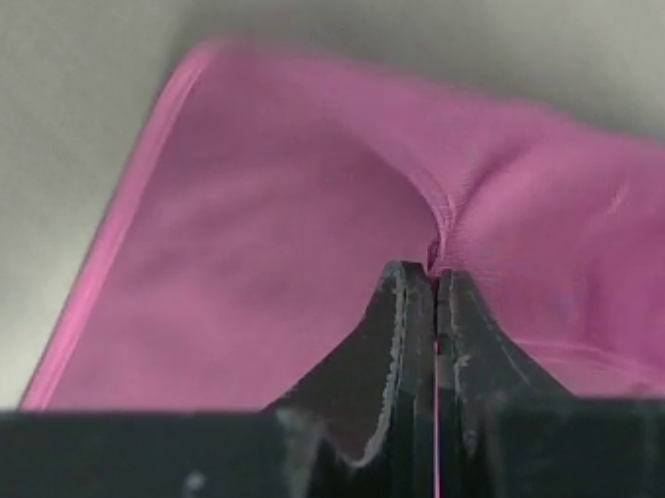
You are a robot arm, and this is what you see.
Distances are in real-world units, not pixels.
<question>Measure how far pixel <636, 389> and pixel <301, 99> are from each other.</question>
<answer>7.3 in</answer>
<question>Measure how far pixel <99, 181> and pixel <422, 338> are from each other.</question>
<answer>6.8 in</answer>
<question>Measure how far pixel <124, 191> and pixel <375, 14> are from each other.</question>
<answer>4.1 in</answer>
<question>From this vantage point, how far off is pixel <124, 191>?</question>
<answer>10.0 in</answer>
